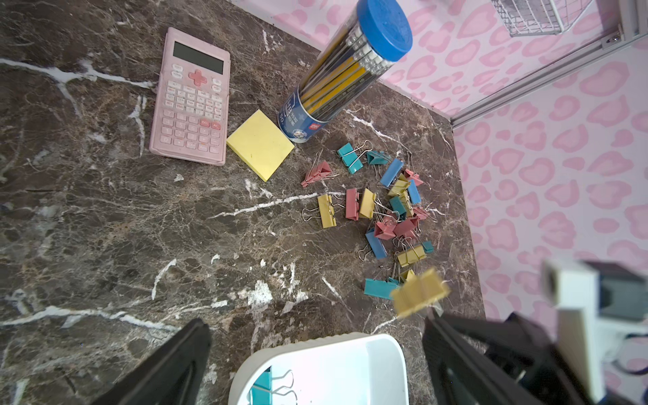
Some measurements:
Of the pink calculator at column 190, row 117 or the blue-lidded pencil tube at column 372, row 39, which one would someone be wrong to call the one on the right in this photo?
[1] the pink calculator
[2] the blue-lidded pencil tube
1
With y measured upward from the image's bottom edge, which of the yellow clip at column 325, row 203 or the blue-lidded pencil tube at column 372, row 39 comes first when sorting by y descending?
[1] the blue-lidded pencil tube
[2] the yellow clip
1
Seen from the camera, would moving leftward make the gripper's sideways miss of the pink calculator at column 190, row 117 worse?
[1] yes
[2] no
2
Gripper yanks the blue-lidded pencil tube at column 372, row 39 sideways, camera view: which way does it go, right or left?
[1] left
[2] right
1
